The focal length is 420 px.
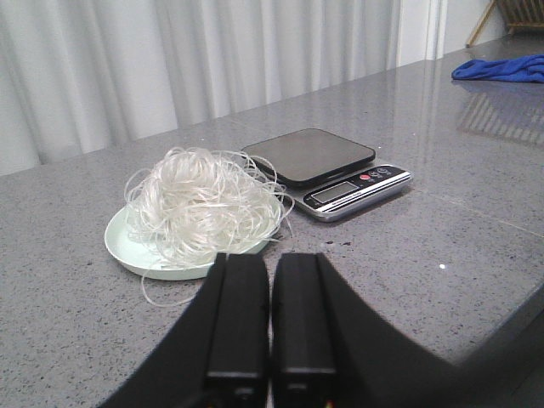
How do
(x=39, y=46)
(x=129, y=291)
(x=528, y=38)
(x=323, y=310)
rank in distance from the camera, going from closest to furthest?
1. (x=323, y=310)
2. (x=129, y=291)
3. (x=39, y=46)
4. (x=528, y=38)

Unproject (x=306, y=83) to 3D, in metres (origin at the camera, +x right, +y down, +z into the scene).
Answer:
(0.080, -0.240, 0.989)

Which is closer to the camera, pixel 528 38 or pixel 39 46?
pixel 39 46

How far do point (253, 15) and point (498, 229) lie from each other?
0.651m

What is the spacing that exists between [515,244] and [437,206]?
9.0 centimetres

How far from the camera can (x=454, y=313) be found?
0.324 meters

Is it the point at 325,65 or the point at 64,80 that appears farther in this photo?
the point at 325,65

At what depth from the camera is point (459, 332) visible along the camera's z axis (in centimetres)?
30.6

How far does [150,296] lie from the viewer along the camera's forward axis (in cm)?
36.9

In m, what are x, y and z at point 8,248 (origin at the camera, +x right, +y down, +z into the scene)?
(-0.291, 0.070, 0.463)

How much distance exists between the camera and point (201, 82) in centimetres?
84.9

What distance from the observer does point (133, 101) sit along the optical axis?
2.550 feet

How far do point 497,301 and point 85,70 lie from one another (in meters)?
0.670

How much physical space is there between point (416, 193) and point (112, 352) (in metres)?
0.362

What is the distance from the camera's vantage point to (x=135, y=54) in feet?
2.442

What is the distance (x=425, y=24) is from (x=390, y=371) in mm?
1217

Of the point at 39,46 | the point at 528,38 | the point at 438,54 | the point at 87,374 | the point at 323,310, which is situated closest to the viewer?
the point at 323,310

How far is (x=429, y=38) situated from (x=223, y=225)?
0.990 meters

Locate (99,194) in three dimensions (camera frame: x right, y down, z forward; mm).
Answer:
(-237, 12, 572)

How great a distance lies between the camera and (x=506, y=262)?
372mm

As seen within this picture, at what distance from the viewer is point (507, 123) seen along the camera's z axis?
0.679 meters

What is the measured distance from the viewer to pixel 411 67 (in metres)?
1.110

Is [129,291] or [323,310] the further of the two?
[129,291]
